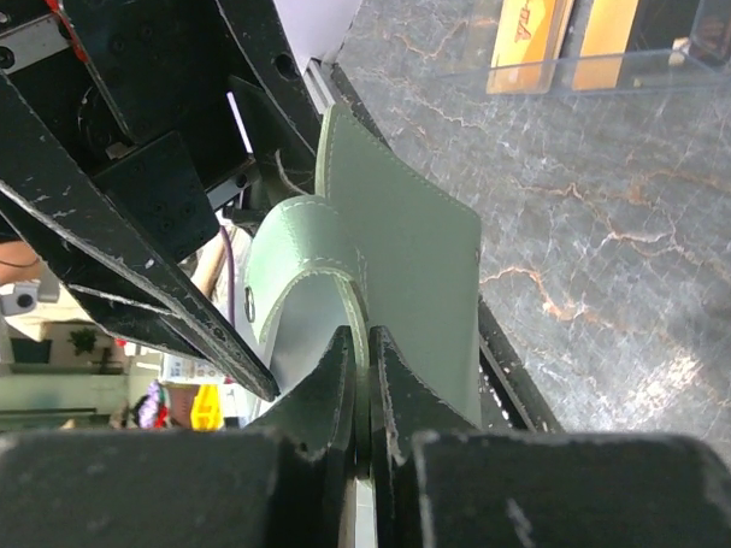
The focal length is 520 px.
the spot at x=282, y=39 distance from lens: 17.6 centimeters
which nearer the spot at x=483, y=387 or the spot at x=607, y=112: the spot at x=607, y=112
estimated depth of the spot at x=617, y=375: 31.1 centimeters
